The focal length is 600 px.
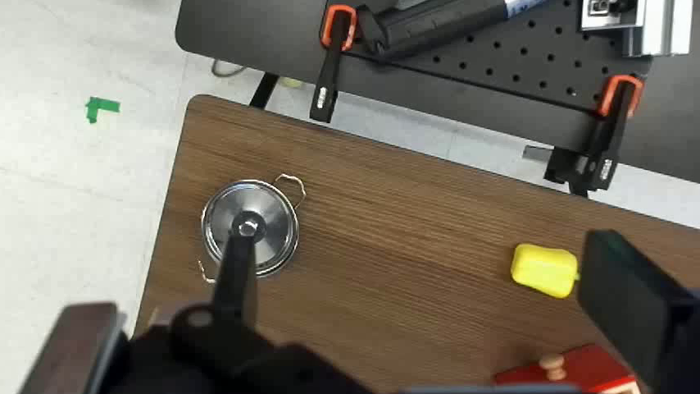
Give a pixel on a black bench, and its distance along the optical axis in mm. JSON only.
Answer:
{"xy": [255, 7], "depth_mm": 607}

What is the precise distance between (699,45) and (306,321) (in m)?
0.48

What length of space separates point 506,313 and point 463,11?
315 millimetres

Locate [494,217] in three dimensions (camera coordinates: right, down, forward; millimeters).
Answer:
(150, 21, 634)

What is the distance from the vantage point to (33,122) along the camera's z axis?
1394 mm

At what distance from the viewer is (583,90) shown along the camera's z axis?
0.60 metres

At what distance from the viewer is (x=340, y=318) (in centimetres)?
65.5

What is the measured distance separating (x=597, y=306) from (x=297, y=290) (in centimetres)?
51.7

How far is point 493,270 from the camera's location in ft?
2.11

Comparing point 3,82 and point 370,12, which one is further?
point 3,82

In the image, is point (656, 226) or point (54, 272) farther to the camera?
point (54, 272)

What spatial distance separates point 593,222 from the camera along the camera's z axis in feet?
2.07

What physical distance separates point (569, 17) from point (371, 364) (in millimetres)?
410

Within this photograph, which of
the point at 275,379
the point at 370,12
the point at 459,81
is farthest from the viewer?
the point at 459,81

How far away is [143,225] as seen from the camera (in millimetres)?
1419

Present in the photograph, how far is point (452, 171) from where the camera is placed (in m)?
0.63

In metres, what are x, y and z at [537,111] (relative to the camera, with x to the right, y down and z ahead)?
(0.188, -0.086, 0.613)

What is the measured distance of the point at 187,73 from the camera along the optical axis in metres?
1.37
